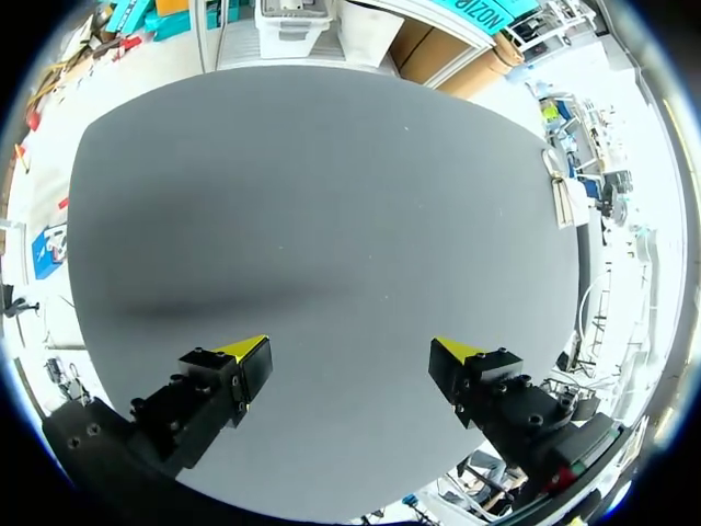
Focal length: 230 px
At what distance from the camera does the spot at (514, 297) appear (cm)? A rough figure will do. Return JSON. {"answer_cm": 32}
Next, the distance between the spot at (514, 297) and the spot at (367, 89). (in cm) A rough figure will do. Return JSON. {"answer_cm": 38}
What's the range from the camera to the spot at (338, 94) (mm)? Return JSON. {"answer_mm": 209}
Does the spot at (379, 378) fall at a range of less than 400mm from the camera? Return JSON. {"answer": true}
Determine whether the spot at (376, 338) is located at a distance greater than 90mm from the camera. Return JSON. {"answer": true}
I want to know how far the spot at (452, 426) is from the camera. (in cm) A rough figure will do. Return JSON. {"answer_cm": 28}
